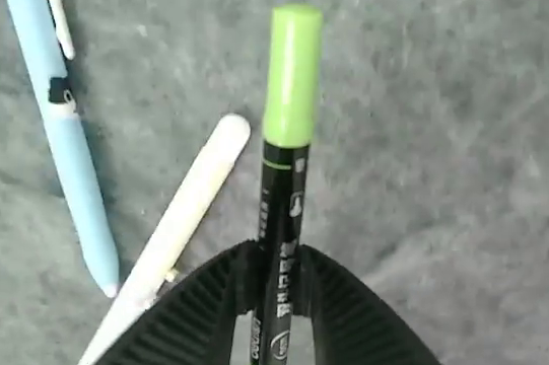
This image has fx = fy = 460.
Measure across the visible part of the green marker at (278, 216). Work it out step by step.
Physical span ≈ 1.0 cm
Endpoints: (260, 215), (300, 219)
Span in the image = sqrt((300 - 260)^2 + (219 - 215)^2) = 40 px
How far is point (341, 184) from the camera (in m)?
0.165
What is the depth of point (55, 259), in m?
0.174
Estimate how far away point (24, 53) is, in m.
0.145
